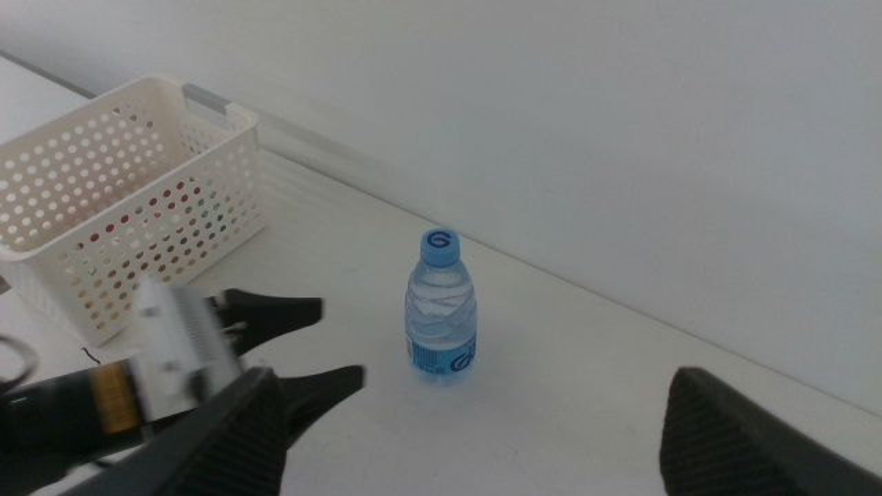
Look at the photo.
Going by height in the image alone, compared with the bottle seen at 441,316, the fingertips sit lower.
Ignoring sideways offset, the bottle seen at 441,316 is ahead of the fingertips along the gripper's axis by 0.362 m.
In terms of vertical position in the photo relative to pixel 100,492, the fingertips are further up.
